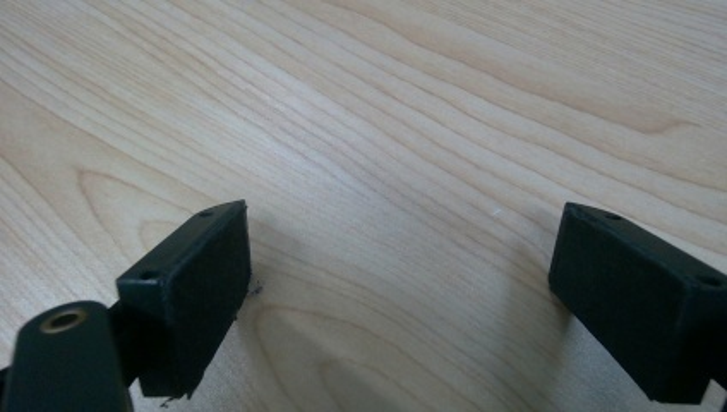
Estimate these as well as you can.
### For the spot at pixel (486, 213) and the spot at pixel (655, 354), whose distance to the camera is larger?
spot at pixel (486, 213)

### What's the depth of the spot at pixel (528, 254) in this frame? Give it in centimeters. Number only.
10.4

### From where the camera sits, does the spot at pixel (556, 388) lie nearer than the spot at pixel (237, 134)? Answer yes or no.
Yes

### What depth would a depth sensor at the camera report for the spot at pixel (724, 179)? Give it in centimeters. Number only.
11.5

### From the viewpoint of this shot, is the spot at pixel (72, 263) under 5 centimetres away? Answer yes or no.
No

